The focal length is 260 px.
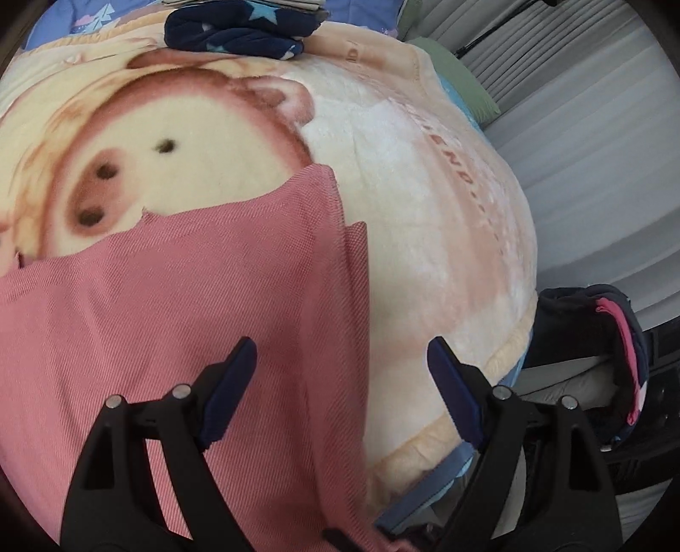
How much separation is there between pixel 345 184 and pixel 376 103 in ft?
0.609

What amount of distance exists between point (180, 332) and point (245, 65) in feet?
1.014

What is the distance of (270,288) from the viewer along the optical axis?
0.163 metres

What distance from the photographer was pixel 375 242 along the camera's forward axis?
0.728 ft

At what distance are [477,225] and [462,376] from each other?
0.290 m

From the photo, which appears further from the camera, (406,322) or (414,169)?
(414,169)

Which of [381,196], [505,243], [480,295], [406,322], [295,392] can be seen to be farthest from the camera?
[505,243]

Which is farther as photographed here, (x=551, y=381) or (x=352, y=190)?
(x=551, y=381)

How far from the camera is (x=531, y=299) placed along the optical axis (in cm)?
44.0

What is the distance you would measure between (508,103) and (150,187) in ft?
4.111

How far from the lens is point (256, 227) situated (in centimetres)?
17.2

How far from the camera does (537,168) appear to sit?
777 mm

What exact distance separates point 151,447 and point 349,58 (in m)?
0.701

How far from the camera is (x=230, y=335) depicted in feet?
0.466

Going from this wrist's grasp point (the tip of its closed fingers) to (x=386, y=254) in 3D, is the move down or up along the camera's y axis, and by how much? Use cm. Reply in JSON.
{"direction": "up", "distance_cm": 4.8}

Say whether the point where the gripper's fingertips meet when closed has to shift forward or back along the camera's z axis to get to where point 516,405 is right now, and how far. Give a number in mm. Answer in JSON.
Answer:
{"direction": "back", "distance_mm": 73}

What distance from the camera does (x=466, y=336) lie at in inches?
9.76

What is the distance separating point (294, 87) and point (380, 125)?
117mm

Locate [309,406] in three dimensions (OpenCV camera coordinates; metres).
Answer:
(-0.019, 0.084, 0.143)

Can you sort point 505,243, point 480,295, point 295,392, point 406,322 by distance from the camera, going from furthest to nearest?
point 505,243, point 480,295, point 406,322, point 295,392

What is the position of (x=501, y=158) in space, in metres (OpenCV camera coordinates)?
(0.425, -0.292, 0.545)

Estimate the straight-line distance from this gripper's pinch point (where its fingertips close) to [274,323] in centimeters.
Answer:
4.9

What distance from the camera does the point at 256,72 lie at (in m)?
0.236

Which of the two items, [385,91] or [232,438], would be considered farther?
[385,91]

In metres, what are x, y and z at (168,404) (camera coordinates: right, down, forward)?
(-0.054, 0.043, 0.060)

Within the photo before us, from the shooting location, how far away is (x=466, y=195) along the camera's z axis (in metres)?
0.316

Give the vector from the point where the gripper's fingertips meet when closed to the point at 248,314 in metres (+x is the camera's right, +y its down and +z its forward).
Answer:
(-0.056, -0.006, 0.021)
